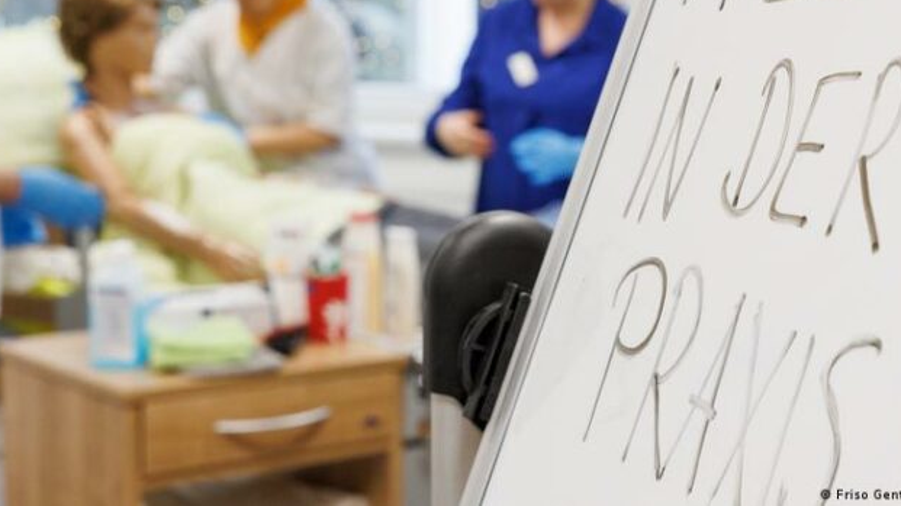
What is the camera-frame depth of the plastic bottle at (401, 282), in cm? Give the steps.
Edge pixels: (403, 226), (403, 339)
True size across the view ~ 21.6 cm
Size in pixels = 339 - 226 = 113 px
Focal length ~ 1650 px
Depth = focal length * true size / size in pixels = 1650 * 21.6 / 113 = 315.4 cm
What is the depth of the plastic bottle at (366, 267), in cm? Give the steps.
Edge pixels: (361, 212), (369, 337)
True size across the view ~ 23.4 cm
Size in pixels = sqrt((369 - 361)**2 + (337 - 212)**2) = 125 px
Depth = focal length * true size / size in pixels = 1650 * 23.4 / 125 = 308.9 cm
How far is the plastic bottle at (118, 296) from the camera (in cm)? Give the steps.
Edge pixels: (115, 239), (115, 368)
True size across the view ~ 20.9 cm
Size in pixels = 368 - 239 = 129 px
Depth = focal length * true size / size in pixels = 1650 * 20.9 / 129 = 267.3 cm
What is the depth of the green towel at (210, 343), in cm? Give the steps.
Edge pixels: (148, 348), (260, 342)
True size across the view ~ 17.7 cm
Size in pixels = sqrt((260 - 148)**2 + (348 - 342)**2) = 112 px
Depth = focal length * true size / size in pixels = 1650 * 17.7 / 112 = 260.8 cm
